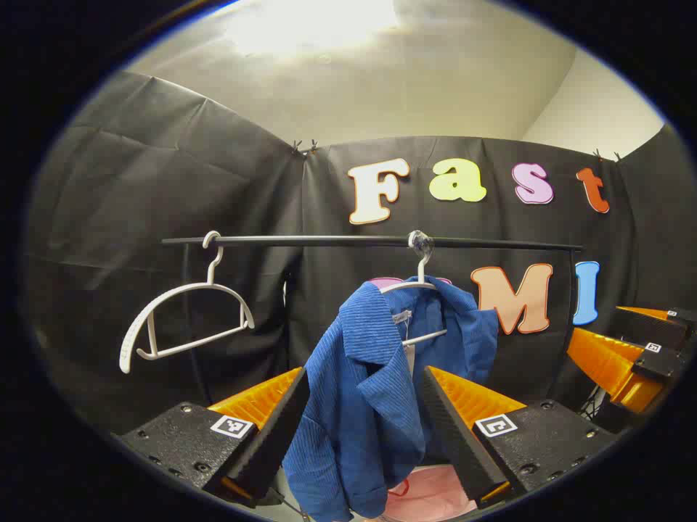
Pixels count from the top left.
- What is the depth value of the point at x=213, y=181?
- 0.631 m
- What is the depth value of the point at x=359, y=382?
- 0.189 m
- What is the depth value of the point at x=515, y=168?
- 0.713 m
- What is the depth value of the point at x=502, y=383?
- 0.588 m
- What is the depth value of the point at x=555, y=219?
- 0.620 m
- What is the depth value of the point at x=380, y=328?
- 0.210 m
